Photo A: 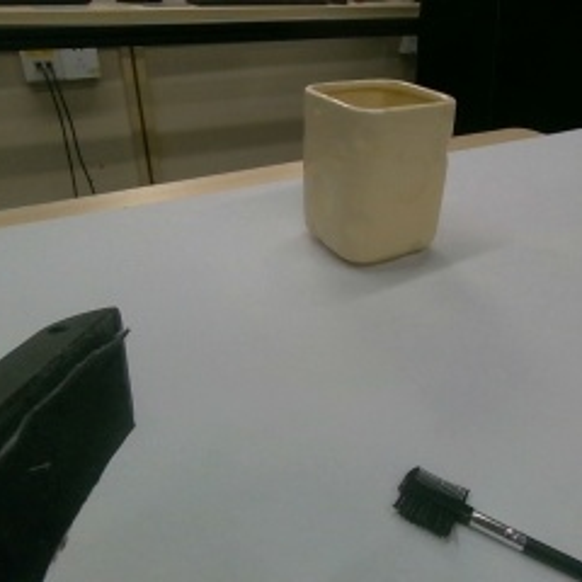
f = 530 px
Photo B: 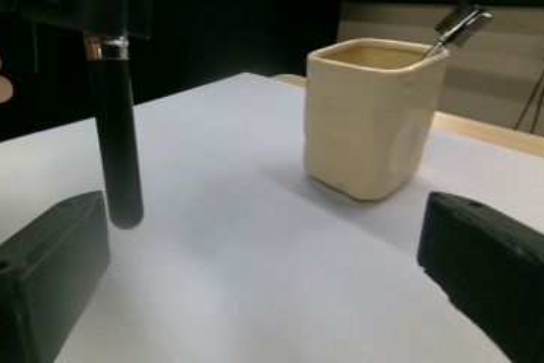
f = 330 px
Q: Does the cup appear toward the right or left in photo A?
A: right
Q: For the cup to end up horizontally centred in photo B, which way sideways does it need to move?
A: left
